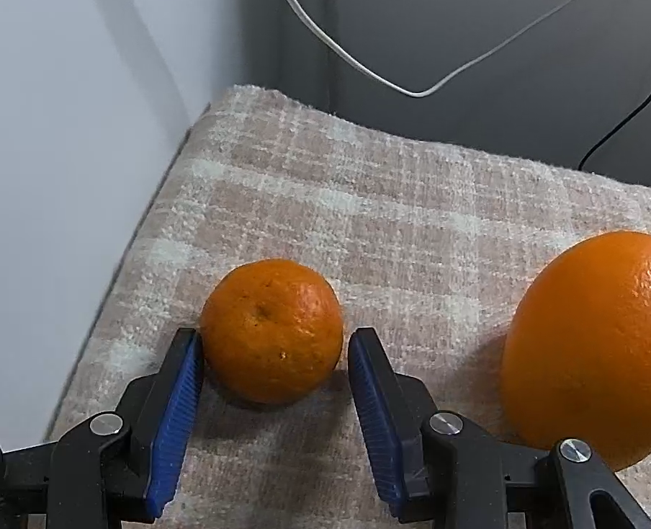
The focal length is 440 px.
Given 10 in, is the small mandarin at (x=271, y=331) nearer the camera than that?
Yes.
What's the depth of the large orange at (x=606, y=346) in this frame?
It's about 8.7 cm away.
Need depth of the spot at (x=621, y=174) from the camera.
Estimated at 34.7 cm.
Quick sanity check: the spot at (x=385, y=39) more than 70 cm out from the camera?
No.
